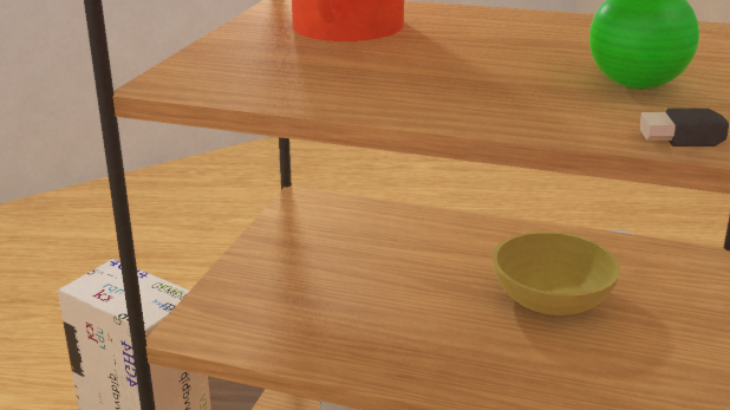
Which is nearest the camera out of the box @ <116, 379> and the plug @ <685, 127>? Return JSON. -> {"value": "plug"}
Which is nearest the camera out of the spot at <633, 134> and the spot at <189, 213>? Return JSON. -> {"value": "spot at <633, 134>"}
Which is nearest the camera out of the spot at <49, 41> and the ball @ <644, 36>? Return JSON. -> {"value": "ball @ <644, 36>"}
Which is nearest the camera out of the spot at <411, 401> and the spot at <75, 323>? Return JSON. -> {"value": "spot at <411, 401>"}
